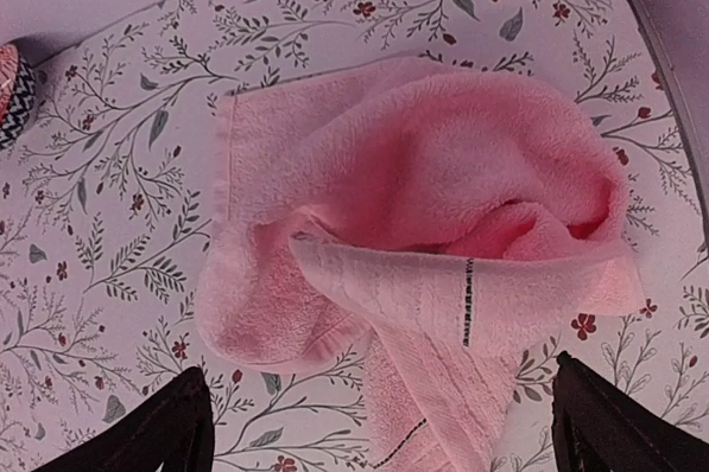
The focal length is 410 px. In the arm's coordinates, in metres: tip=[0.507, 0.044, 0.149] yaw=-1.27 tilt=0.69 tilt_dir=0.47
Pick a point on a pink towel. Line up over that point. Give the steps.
Pink towel: at (426, 208)
Spot straight below the gripper: (414, 329)
Gap right in the picture ≈ 0.011 m
Gap up in the picture ≈ 0.059 m
Picture right, in the arm's axes = (cos(yaw), sin(yaw)) = (cos(-1.27), sin(-1.27)) = (0.296, -0.955)
Picture up, in the arm's axes = (-sin(yaw), cos(yaw)) = (0.955, 0.296)
Move = gap right × picture right + gap up × picture up = 0.011 × (0.296, -0.955) + 0.059 × (0.955, 0.296) = (0.060, 0.007) m
New position = tip + move = (0.507, 0.044) + (0.060, 0.007) = (0.567, 0.051) m
Length of the move = √(0.060² + 0.007²) = 0.060 m
Lined up already (within 0.02 m)? 0.060 ≥ 0.02, so no
